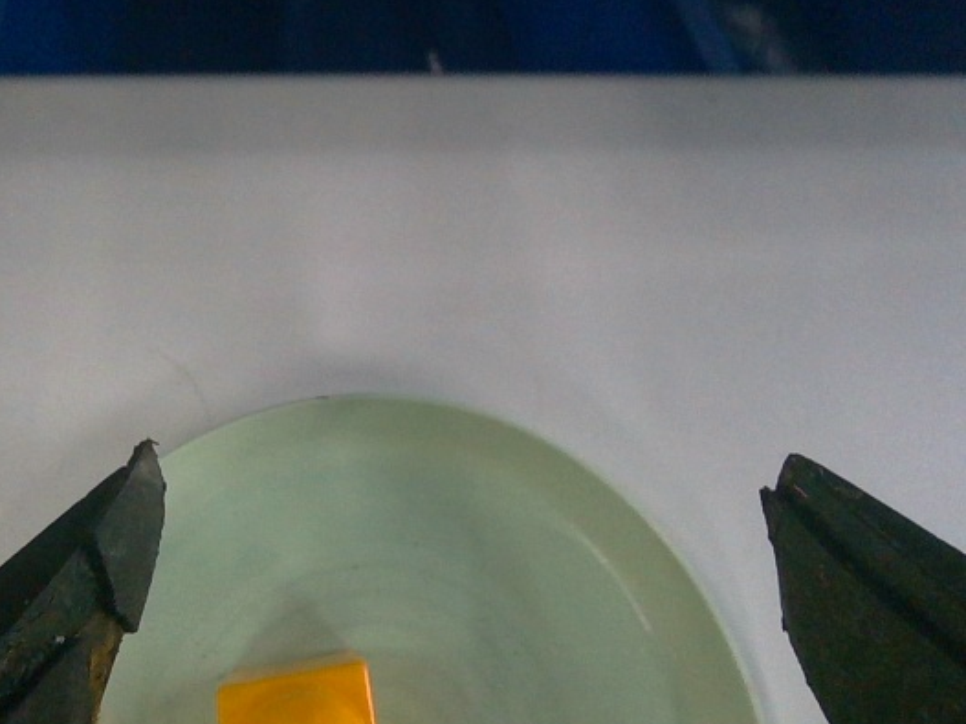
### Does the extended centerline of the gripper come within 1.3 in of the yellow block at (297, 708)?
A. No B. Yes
A. No

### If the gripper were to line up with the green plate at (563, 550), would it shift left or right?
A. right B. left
A. right

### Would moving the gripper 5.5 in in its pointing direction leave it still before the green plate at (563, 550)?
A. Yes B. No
B. No

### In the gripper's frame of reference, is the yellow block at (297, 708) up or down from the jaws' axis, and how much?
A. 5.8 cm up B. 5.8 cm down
B. 5.8 cm down

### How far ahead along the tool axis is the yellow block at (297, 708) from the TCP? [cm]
0.5 cm

